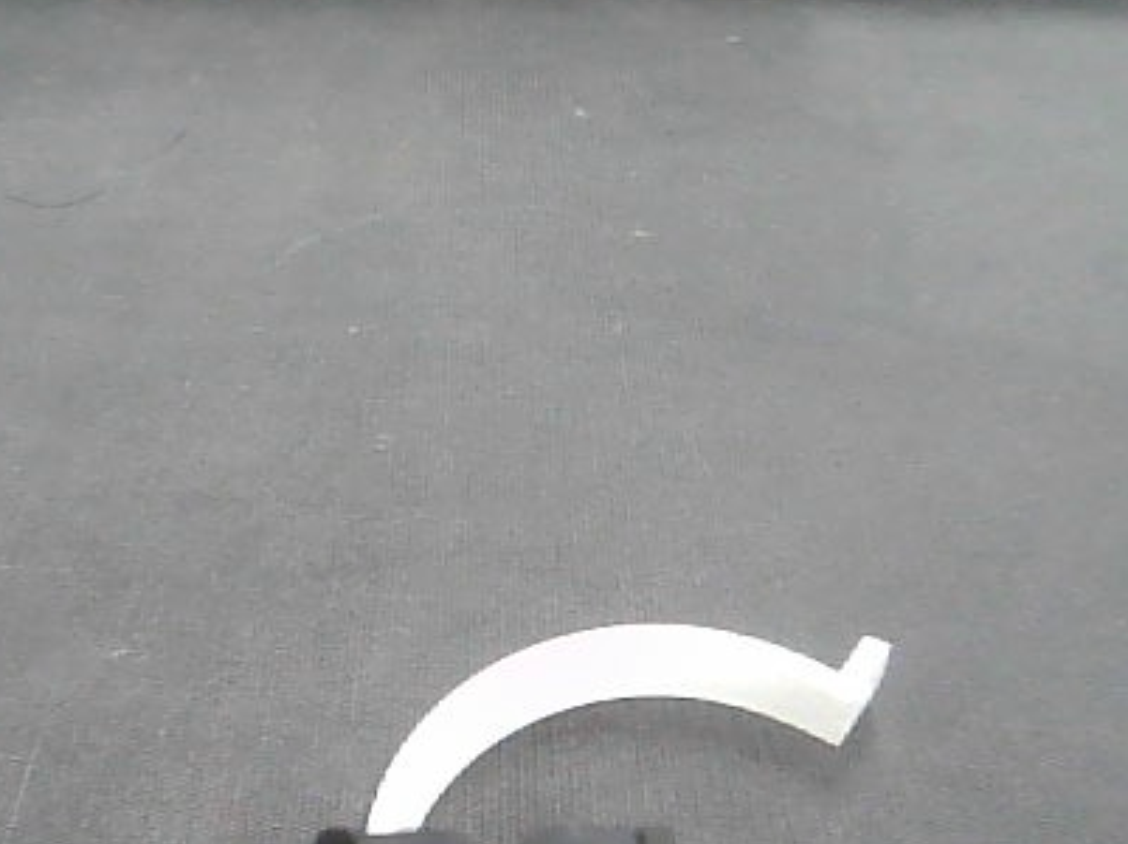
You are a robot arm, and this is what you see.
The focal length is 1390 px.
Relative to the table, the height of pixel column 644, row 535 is 0.000 meters.
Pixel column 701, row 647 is 0.020 meters above the table.
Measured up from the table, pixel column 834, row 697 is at 0.017 meters.
